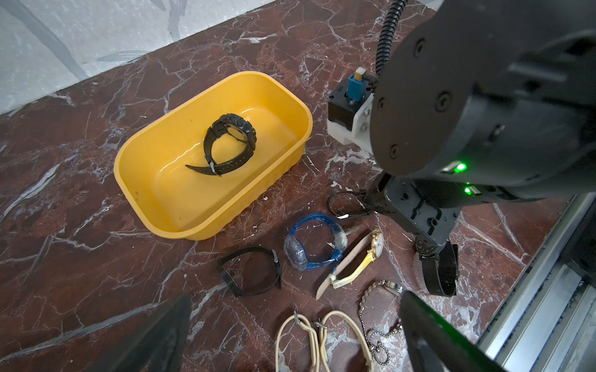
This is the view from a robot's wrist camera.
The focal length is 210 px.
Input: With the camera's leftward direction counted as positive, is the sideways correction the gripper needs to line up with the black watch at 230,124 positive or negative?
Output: positive
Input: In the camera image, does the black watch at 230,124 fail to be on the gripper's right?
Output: yes
